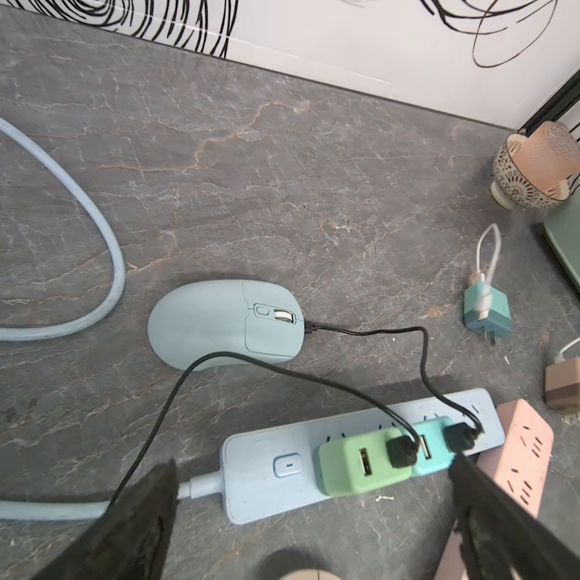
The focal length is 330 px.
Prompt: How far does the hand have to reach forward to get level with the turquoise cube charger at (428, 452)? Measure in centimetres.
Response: 6.7 cm

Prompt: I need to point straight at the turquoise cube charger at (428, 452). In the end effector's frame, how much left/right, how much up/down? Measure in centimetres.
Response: 6.7 cm right; 7.5 cm down

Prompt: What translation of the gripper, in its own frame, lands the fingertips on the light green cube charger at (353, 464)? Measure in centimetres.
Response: 2.1 cm right; 6.5 cm down; 5.2 cm forward

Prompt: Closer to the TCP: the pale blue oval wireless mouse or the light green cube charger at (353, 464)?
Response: the light green cube charger

